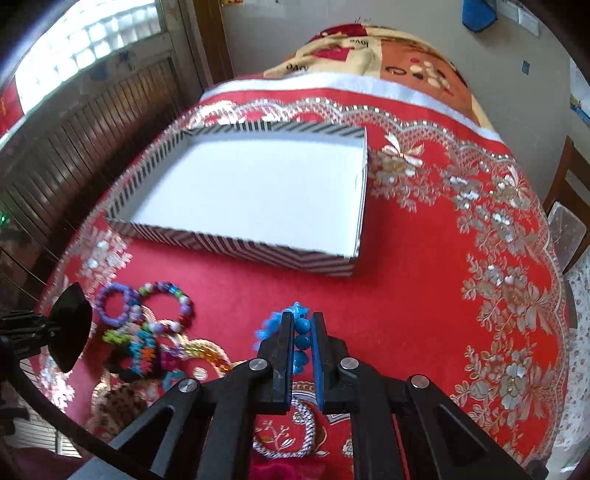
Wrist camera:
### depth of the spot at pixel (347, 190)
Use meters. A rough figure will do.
0.25 m

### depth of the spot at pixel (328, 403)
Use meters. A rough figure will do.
0.06 m

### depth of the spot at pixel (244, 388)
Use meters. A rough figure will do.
0.06 m

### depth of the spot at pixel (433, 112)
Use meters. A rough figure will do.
0.29 m

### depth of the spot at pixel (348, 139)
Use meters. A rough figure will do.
0.29 m

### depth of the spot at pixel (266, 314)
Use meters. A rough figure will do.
0.19 m

